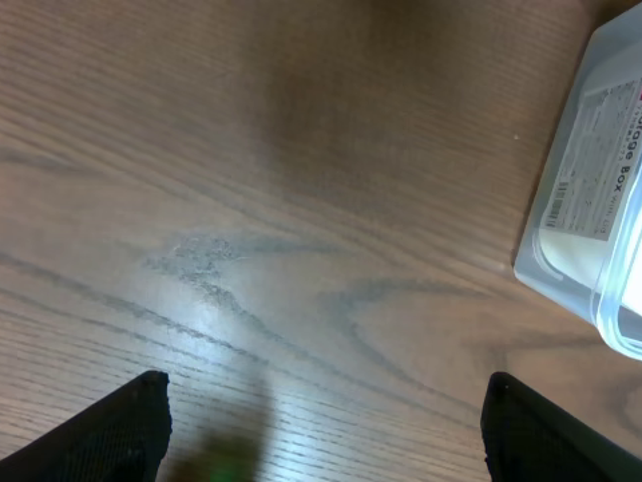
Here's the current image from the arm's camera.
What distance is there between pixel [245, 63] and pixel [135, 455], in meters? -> About 0.215 m apart.
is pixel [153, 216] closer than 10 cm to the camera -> Nope.
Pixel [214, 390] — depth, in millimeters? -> 272 mm from the camera.
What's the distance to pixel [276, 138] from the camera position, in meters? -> The camera is 0.254 m from pixel [276, 138].
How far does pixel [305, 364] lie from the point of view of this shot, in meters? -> That's 0.275 m.
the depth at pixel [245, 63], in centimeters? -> The camera is 24.6 cm from pixel [245, 63].
